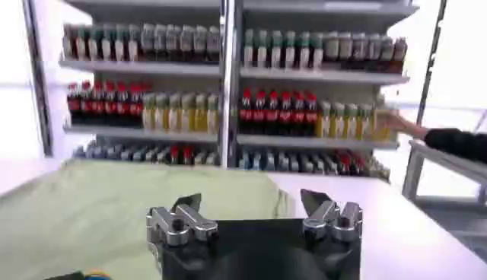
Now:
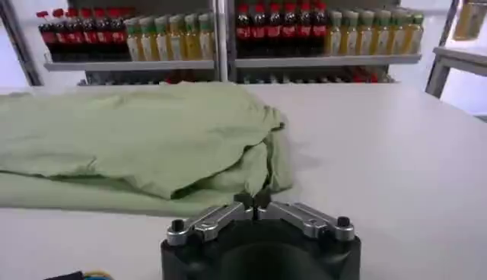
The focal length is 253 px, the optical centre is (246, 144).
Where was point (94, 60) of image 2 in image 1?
[109, 127]
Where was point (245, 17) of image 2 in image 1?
[247, 101]
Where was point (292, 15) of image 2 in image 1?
[288, 103]
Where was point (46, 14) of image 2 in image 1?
[76, 85]
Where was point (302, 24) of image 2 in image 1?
[296, 111]
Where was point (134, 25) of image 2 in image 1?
[150, 100]
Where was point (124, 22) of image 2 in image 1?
[142, 96]
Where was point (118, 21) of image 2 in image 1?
[137, 95]
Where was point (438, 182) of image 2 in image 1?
out of view
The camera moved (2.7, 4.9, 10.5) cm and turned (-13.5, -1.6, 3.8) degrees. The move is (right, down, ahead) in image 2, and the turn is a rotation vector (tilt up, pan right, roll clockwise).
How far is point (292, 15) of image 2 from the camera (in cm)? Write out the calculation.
Match in image 1: (288, 103)
Lens distortion: small
With the camera's turn undone = (288, 103) rotated by (13.5, 1.6, -3.8) degrees = (293, 35)
Disparity in y = 35 - 15 = 20 px
Pixels from centre = 35 - 144 = -109 px
Depth = (focal length · move down - pixels from centre · move ahead) / disparity = (253 · 4.9 - (-109) · 10.5) / 20 = (1239.7 - (-1144.5)) / 20 = 2384.2 / 20 = 119.2 cm
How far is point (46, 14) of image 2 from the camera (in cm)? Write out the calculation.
Match in image 1: (76, 85)
Lens distortion: small
With the camera's turn undone = (76, 85) rotated by (13.5, 1.6, -3.8) degrees = (67, 32)
Disparity in x = 67 - 46 = 21 px
Pixels from centre = 67 - 246 = -179 px
Depth = (focal length · move right - pixels from centre · move ahead) / disparity = (253 · 2.7 - (-179) · 10.5) / 21 = (683.1 - (-1879.5)) / 21 = 2562.6 / 21 = 122.0 cm
